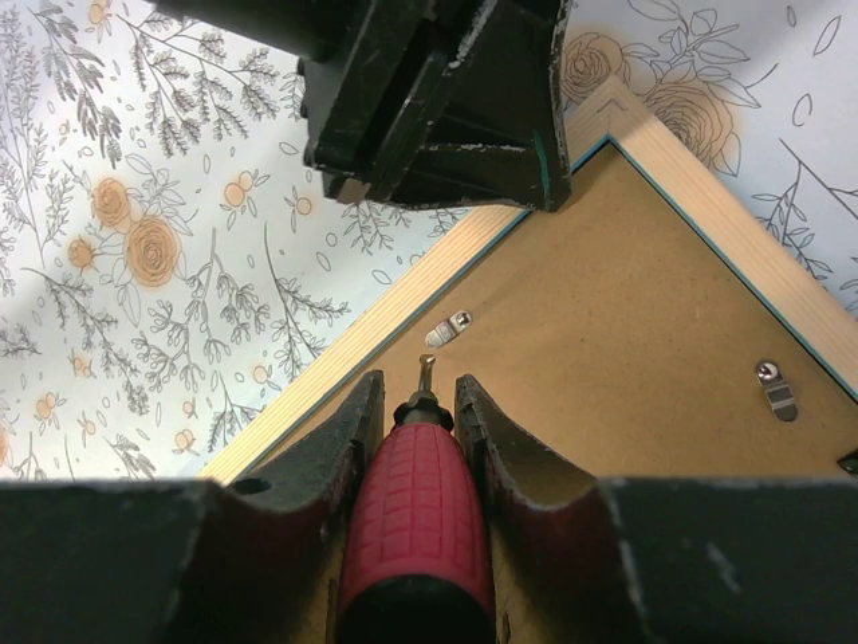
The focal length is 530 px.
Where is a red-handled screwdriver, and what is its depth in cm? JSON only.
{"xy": [416, 577], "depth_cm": 7.4}
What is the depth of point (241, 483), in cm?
7.5
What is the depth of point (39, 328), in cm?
32.9
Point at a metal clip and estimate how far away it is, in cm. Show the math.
Position in the image: (770, 376)
Edges: (764, 362), (791, 420)
Apparent span = √((791 − 764)² + (420 − 362)²) = 64 px
Physical span ≈ 2.2 cm
Distance = focal length × physical span / apparent span = 530 × 2.2 / 64 = 18.2 cm
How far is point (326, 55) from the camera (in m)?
0.125
